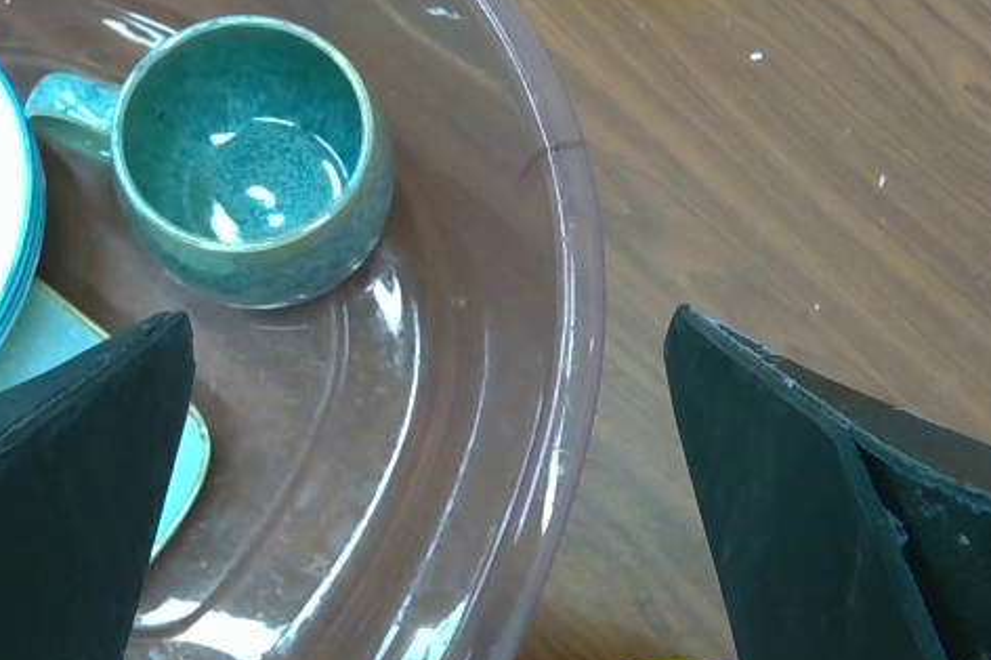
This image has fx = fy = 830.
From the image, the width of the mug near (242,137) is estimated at 109 millimeters.
